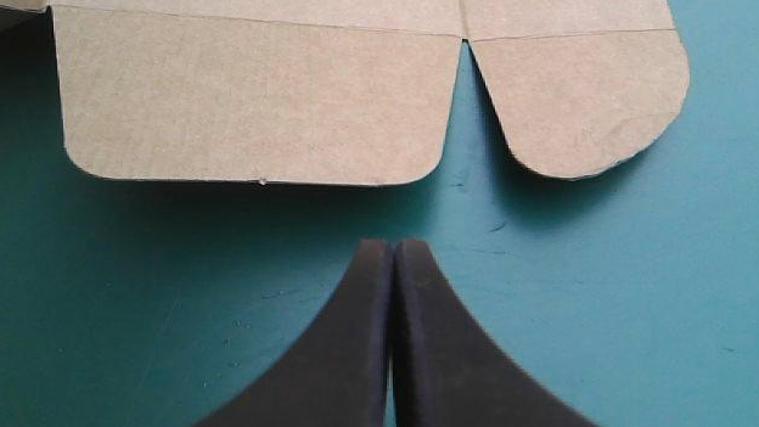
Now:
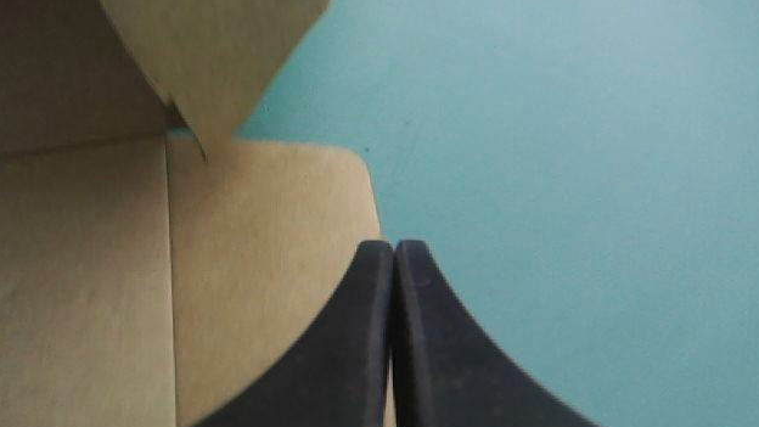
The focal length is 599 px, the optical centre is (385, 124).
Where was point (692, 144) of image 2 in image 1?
out of view
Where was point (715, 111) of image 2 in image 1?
out of view
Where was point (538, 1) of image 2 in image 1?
out of view
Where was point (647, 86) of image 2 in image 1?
out of view
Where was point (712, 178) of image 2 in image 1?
out of view
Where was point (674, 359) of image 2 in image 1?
out of view
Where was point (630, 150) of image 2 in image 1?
out of view
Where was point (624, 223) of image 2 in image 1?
out of view
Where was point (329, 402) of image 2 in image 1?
on the gripper
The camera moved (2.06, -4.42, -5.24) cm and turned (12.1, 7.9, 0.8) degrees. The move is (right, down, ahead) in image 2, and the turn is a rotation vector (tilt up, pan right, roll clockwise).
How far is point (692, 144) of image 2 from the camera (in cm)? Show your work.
In image 1: out of view, so can't triangulate
Depth by eye ~ 41.5 cm
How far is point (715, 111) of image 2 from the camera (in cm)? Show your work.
In image 1: out of view, so can't triangulate
Depth by eye ~ 43.9 cm
